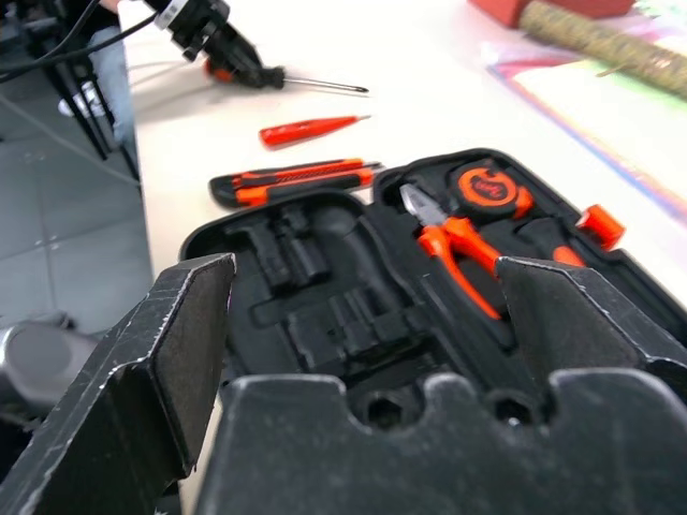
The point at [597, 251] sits 30.3 cm from the camera.
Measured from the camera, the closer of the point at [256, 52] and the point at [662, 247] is the point at [662, 247].
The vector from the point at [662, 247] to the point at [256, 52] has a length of 43.5 cm.
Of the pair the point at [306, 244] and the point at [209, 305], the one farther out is the point at [306, 244].
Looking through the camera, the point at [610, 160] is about 41.2 cm away.
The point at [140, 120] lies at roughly 43.8 cm from the camera.
